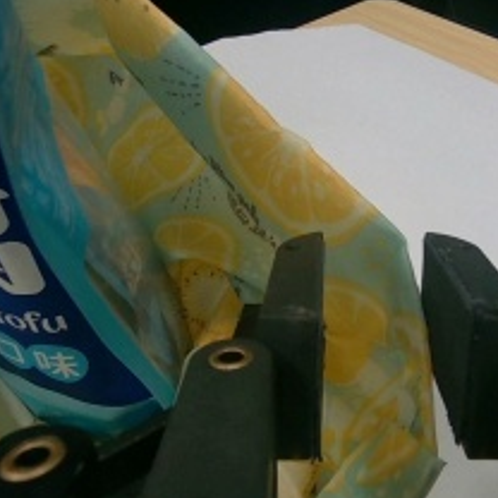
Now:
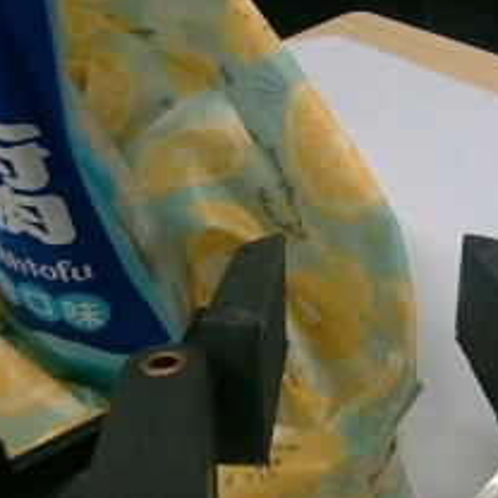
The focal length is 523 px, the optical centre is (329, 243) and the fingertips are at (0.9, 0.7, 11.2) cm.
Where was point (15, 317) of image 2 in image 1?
out of view
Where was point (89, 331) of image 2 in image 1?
[66, 382]
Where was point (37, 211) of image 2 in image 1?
out of view
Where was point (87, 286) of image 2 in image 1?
[61, 337]
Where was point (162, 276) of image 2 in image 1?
[151, 315]
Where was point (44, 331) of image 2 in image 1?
[20, 376]
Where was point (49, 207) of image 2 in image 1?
[10, 254]
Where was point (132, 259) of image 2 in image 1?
[105, 309]
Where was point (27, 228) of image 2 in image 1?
out of view
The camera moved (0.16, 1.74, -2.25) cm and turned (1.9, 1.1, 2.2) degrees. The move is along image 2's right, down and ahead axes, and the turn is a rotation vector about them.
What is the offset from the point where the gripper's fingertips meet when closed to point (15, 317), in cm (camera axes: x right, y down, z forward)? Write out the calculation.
In image 1: out of view, so can't triangulate
Depth ≈ 17.0 cm
Right of the camera = (x − centre x) × depth / focal length = (15 − 329) × 17.0 / 523 = -10.2 cm
Down from the camera = (y − centre y) × depth / focal length = (317 − 243) × 17.0 / 523 = 2.4 cm
From the fingertips = (right, down, depth) − fingertips = (-10.2, 2.4, 17.0) − (0.9, 0.7, 11.2) = (-11.1, 1.7, 5.8) cm
Between the fingers? no
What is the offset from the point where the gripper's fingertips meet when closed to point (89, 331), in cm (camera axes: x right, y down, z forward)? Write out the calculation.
In image 1: (66, 382)
Lens distortion: small
With the camera's turn undone = (66, 382) rotated by (-1.9, -1.1, -2.2) degrees = (57, 413)
Parallax in y = 413 − 331 = 82 px
Pixels from centre = 413 − 243 = 170 px
Depth = (focal length × move down − pixels from centre × move ahead) / parallax = (523 × 1.74 − 170 × (-2.25)) / 82 = (910.02 − (-382.5)) / 82 = 1292.52 / 82 = 15.8 cm
Right of the camera = (x − centre x) × depth / focal length = (89 − 329) × 15.8 / 523 = -7.3 cm
Down from the camera = (y − centre y) × depth / focal length = (331 − 243) × 15.8 / 523 = 2.7 cm
From the fingertips = (right, down, depth) − fingertips = (-7.3, 2.7, 15.8) − (0.9, 0.7, 11.2) = (-8.2, 2.0, 4.6) cm
Between the fingers? no
